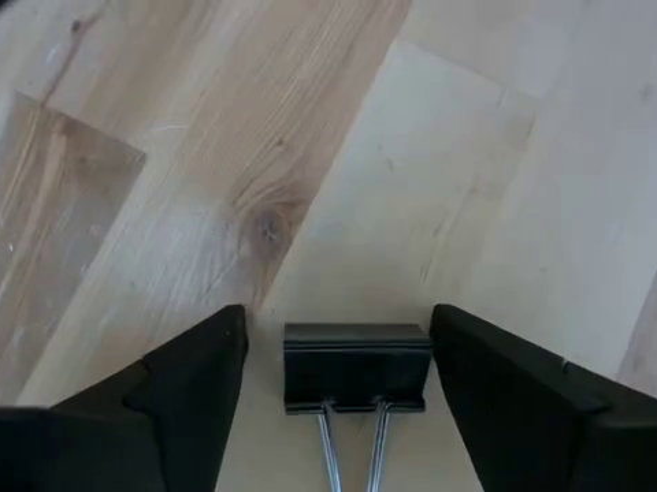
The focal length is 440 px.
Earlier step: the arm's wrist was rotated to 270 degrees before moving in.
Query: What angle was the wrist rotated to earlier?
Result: The wrist was rotated to 270 degrees.
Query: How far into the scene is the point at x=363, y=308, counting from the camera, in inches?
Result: Close to 4.0 inches.
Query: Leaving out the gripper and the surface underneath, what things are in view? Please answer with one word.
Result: Clip
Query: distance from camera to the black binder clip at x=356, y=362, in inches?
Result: I'd say 3.7 inches.
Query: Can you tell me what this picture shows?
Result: A black binder clip with silver wire handles lies on a light wooden surface between the two dark fingers of a gripper.
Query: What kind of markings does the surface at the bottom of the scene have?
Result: It has wood grain with a dark knot and visible seams between the boards.
